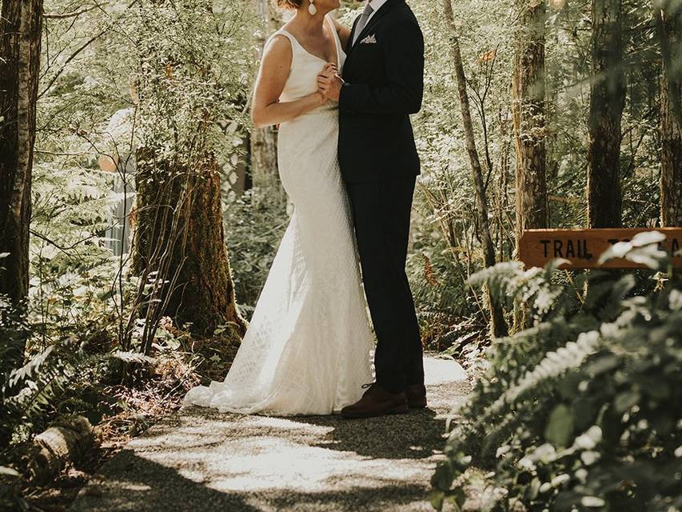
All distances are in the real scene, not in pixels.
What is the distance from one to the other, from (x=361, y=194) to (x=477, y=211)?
11.7 ft

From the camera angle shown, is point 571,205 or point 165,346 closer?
point 165,346

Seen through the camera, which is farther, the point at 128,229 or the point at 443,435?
the point at 128,229

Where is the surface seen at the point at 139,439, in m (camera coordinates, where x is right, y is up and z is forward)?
(-1.01, -0.92, 4.45)

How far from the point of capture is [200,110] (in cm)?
636

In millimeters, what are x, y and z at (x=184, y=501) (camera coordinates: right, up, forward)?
(-609, -952, 3447)

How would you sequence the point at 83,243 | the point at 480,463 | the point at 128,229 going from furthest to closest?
the point at 128,229, the point at 83,243, the point at 480,463

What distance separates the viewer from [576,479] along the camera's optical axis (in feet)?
8.82

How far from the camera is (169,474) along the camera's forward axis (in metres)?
3.82

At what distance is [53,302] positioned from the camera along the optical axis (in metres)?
6.38

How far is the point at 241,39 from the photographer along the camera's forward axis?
7.17 metres

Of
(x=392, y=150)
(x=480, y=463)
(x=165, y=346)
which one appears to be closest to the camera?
(x=480, y=463)

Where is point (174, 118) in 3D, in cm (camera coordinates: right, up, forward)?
(-116, 96, 619)

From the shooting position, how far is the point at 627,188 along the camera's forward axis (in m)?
7.69

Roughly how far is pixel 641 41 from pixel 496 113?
176 inches

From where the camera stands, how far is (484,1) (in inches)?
291

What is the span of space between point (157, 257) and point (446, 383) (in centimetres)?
244

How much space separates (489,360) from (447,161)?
5997 mm

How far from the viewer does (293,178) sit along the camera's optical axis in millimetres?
5252

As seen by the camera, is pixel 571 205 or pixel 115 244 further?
pixel 115 244

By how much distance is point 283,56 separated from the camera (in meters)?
5.17

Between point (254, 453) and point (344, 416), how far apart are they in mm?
912

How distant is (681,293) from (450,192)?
7014 mm
